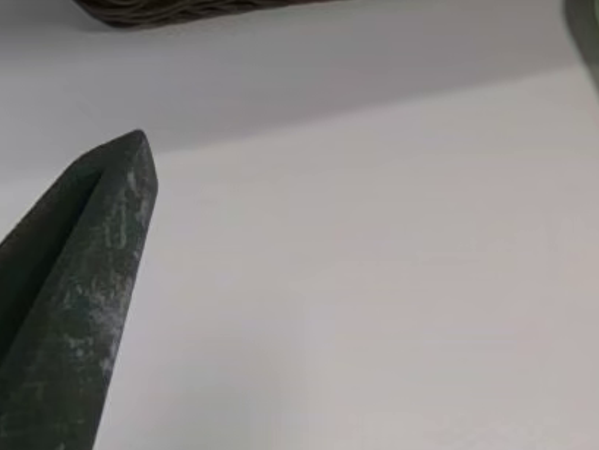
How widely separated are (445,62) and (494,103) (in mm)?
23

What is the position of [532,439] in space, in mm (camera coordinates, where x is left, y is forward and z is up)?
(-66, 261, -60)

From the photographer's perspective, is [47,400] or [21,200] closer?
[47,400]

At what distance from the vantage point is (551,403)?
26.6 centimetres

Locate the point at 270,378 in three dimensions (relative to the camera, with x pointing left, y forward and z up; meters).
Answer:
(0.007, 0.271, -0.043)

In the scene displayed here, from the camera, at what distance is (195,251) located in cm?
29.0

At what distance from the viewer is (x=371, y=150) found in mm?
306

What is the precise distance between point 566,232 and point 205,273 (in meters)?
0.112

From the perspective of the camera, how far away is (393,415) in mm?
265

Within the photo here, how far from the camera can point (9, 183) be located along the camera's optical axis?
11.89 inches

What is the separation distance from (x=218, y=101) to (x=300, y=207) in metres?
0.048

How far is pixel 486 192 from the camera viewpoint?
0.299 meters

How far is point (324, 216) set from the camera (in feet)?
0.969

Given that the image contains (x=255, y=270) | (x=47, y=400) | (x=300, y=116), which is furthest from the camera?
(x=300, y=116)

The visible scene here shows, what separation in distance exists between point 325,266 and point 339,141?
0.045 metres

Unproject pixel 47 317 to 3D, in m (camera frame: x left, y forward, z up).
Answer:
(0.023, 0.094, -0.009)

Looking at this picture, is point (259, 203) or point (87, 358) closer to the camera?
point (87, 358)

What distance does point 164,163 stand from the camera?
1.000 ft

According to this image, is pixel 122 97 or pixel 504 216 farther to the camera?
pixel 122 97

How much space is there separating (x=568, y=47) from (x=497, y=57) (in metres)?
0.027

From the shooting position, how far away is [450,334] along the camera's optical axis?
0.907 feet

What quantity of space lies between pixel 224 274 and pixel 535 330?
0.094m

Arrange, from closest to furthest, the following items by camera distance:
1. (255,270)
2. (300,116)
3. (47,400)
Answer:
(47,400), (255,270), (300,116)
